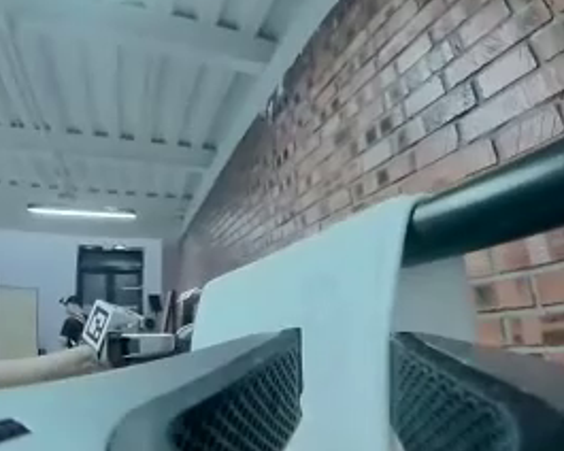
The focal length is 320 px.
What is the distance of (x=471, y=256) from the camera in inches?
20.06

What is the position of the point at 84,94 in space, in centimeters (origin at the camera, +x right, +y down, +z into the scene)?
(-145.1, -88.1, 206.0)

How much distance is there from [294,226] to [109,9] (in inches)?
55.02

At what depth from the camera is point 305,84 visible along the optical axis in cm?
112.9

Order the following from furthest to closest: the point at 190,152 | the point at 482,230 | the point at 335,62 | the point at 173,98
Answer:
the point at 190,152
the point at 173,98
the point at 335,62
the point at 482,230

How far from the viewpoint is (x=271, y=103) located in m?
1.47

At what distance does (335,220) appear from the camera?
36.70 inches

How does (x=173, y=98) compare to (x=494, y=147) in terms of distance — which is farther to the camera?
(x=173, y=98)

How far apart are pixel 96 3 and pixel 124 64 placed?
536 mm

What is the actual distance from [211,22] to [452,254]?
1841 millimetres

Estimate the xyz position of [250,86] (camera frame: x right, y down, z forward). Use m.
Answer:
(-0.235, -0.928, 2.043)

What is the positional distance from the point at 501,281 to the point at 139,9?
1.85 m

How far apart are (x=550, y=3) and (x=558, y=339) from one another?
0.53 metres

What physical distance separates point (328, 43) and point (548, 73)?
78.3 centimetres

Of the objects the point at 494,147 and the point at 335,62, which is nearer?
the point at 494,147

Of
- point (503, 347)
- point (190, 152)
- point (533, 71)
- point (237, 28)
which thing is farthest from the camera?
point (190, 152)

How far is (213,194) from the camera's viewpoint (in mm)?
2578

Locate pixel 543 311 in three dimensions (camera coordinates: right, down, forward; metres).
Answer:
(0.381, 0.144, 0.384)

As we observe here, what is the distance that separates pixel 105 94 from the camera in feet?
6.84

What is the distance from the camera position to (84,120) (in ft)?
7.80

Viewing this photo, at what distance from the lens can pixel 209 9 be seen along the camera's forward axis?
1441 millimetres

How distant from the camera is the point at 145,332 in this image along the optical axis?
49.5cm

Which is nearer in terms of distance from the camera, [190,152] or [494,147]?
[494,147]
